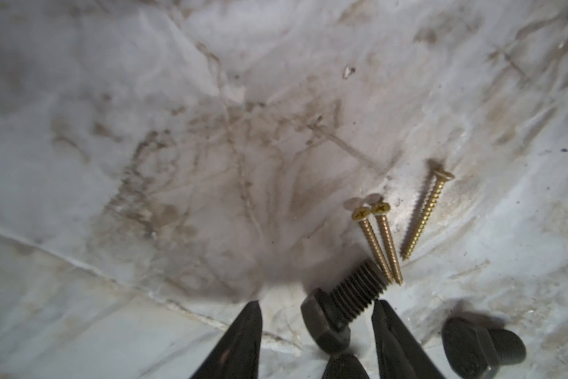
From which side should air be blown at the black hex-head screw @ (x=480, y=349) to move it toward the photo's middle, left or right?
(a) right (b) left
a
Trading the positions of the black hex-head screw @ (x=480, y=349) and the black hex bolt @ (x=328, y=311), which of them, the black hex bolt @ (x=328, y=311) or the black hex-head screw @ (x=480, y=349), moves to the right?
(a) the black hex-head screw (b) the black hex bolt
b
